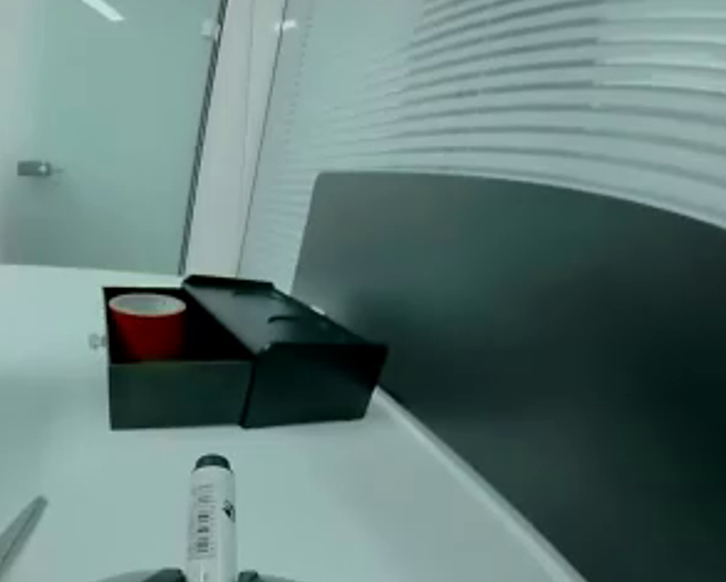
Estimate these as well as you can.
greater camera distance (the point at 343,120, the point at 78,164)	The point at 78,164
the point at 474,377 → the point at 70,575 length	0.332 meters
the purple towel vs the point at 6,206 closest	Not in frame
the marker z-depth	0.094 meters
